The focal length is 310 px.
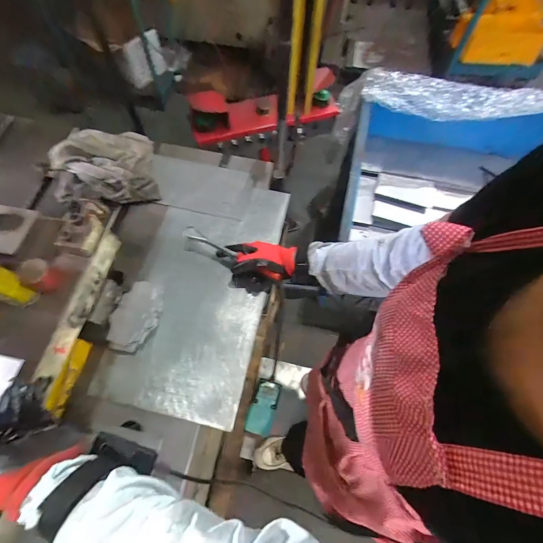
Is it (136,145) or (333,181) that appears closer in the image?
(136,145)

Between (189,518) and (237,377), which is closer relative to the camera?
(189,518)

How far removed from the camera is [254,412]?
1.17 metres

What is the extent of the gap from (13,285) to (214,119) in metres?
0.88

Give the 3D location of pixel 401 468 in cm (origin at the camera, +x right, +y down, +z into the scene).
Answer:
(9.7, 14.7, 22.9)

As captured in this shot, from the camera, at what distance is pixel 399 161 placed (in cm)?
156.7

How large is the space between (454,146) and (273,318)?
127.2cm

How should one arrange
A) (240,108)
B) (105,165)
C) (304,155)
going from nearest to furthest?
1. (105,165)
2. (240,108)
3. (304,155)

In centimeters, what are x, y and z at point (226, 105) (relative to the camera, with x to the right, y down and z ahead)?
(-16.3, -59.5, 110.0)

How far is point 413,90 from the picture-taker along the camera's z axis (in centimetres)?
137.7

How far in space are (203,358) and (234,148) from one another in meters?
0.93

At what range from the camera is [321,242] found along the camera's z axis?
552 mm

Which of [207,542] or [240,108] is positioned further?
[240,108]

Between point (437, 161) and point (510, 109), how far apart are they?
1.096ft

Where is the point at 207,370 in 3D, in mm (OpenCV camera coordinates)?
(-116, 179, 554)

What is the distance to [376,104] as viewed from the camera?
1395 millimetres

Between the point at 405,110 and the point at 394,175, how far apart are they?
0.982 ft

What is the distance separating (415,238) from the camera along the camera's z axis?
397 millimetres

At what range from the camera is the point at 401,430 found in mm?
232

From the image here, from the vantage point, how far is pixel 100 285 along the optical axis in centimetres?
52.1

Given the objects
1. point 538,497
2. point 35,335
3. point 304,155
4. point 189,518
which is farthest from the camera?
point 304,155

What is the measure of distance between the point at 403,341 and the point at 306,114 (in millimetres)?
1151

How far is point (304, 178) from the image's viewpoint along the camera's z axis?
1.98 meters
